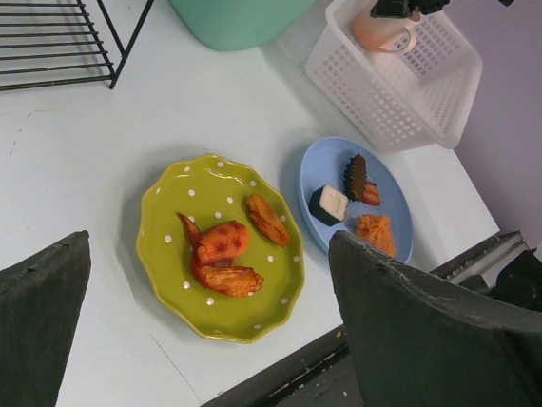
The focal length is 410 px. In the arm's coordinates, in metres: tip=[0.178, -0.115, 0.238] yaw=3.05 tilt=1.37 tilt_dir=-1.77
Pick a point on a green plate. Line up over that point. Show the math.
Green plate: pixel (203, 188)
Going straight down, the gripper lands at: (78, 328)
Gap right in the image ≈ 0.111 m
Gap up in the image ≈ 0.152 m
Image right, in the arm's axes = (cos(yaw), sin(yaw)) = (cos(3.05), sin(3.05)) = (-0.996, 0.091)
Image up, in the arm's axes = (-sin(yaw), cos(yaw)) = (-0.091, -0.996)
Move = gap right · image right + gap up · image up = 0.111 · (-0.996, 0.091) + 0.152 · (-0.091, -0.996) = (-0.124, -0.141) m
Goal = tip + move = (0.178, -0.115) + (-0.124, -0.141) = (0.054, -0.256) m
Length of the move = √((-0.124)² + (-0.141)²) = 0.188 m
Lined up before the move (within 0.02 m)? 0.188 ≥ 0.02, so no
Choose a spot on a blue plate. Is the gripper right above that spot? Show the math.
Blue plate: pixel (326, 157)
Going straight down, the gripper lands at: (78, 328)
Gap right in the image ≈ 0.299 m
Gap up in the image ≈ 0.242 m
Image right, in the arm's axes = (cos(yaw), sin(yaw)) = (cos(3.05), sin(3.05)) = (-0.996, 0.091)
Image up, in the arm's axes = (-sin(yaw), cos(yaw)) = (-0.091, -0.996)
Move = gap right · image right + gap up · image up = 0.299 · (-0.996, 0.091) + 0.242 · (-0.091, -0.996) = (-0.320, -0.214) m
Goal = tip + move = (0.178, -0.115) + (-0.320, -0.214) = (-0.142, -0.329) m
Length of the move = √((-0.320)² + (-0.214)²) = 0.385 m
Lined up (within 0.02 m)? 0.385 ≥ 0.02, so no
